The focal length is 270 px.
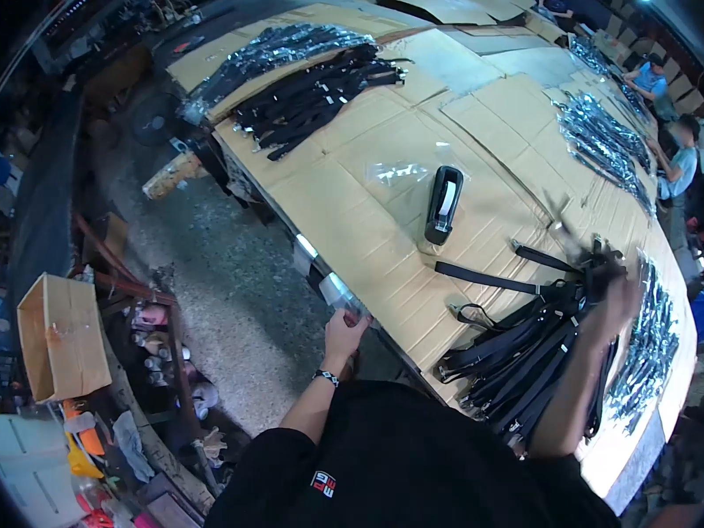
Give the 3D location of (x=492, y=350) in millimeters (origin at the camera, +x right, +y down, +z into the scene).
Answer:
(326, 201, 547)

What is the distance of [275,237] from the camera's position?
153.5 cm

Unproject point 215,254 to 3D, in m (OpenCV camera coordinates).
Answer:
(-0.816, -0.060, 1.476)

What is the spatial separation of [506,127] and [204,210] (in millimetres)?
1693

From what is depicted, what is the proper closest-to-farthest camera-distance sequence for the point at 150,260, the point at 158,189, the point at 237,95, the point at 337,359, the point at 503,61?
the point at 337,359, the point at 237,95, the point at 158,189, the point at 503,61, the point at 150,260

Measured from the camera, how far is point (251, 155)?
0.730 metres

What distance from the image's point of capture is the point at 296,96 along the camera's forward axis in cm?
75.2

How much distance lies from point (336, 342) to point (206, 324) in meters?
1.163

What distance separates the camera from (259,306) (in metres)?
1.390

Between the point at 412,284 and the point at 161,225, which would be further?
the point at 161,225

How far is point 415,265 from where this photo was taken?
63.0cm

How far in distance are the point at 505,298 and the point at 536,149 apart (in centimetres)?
60.6

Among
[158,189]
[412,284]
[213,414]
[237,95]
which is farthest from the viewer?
[213,414]

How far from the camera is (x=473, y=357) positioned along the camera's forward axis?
553 millimetres

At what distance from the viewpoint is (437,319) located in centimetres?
58.1

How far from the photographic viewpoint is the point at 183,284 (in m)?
1.433

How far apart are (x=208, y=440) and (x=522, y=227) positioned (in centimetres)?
130.7

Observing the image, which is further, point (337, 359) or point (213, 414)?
point (213, 414)

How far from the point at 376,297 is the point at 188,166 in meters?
0.858

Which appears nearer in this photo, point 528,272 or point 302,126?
point 528,272

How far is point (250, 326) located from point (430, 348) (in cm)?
109.9

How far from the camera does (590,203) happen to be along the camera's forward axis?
2.272 feet

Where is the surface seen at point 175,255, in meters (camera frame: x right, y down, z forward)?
(-1.145, -0.059, 1.483)
